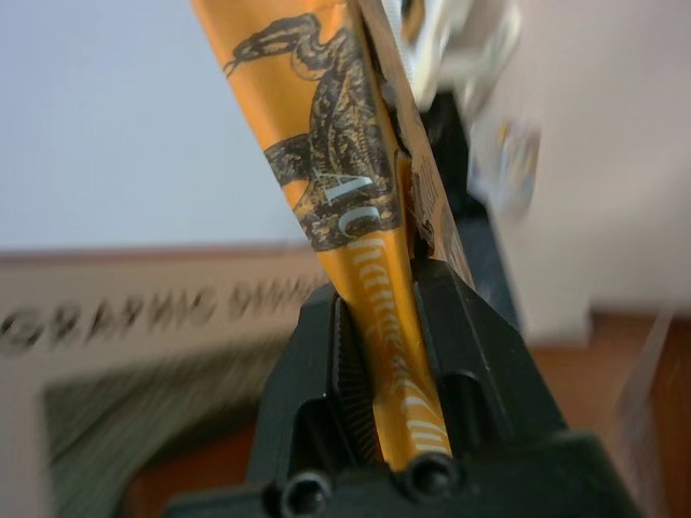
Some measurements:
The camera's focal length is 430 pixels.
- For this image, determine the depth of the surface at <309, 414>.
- About 6.5 centimetres
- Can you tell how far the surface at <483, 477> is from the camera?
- About 5.2 centimetres
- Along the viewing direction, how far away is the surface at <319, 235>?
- About 7.6 centimetres
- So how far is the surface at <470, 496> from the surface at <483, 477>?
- About 0.3 centimetres
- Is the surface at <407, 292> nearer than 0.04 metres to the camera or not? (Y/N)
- N
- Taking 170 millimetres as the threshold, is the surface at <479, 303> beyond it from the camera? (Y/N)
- N
